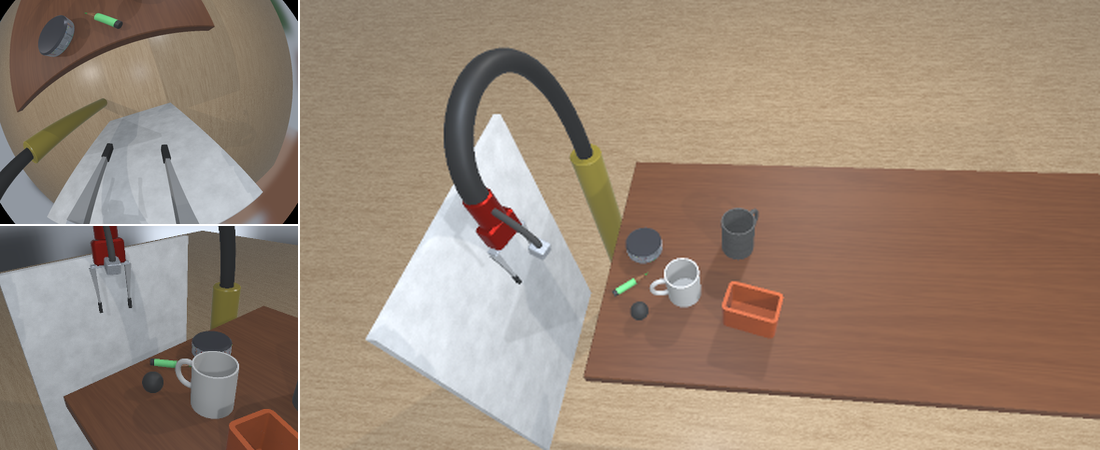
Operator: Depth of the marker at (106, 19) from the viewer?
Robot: 0.125m
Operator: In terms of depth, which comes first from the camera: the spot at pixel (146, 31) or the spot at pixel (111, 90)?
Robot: the spot at pixel (146, 31)
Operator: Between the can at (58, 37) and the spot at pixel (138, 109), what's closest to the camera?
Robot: the can at (58, 37)
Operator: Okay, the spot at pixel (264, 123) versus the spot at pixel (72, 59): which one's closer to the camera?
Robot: the spot at pixel (72, 59)
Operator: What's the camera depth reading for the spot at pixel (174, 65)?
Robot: 0.932m
